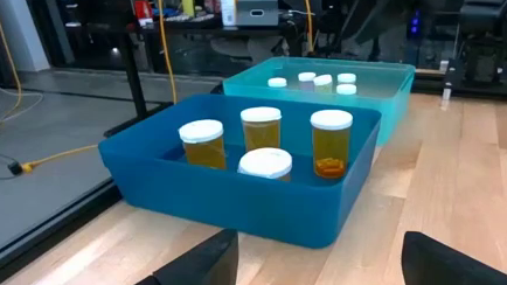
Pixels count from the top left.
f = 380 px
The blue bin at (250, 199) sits 320mm from the camera.
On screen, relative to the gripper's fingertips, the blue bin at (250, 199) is higher.
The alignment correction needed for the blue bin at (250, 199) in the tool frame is 43mm to the left and 65mm down.
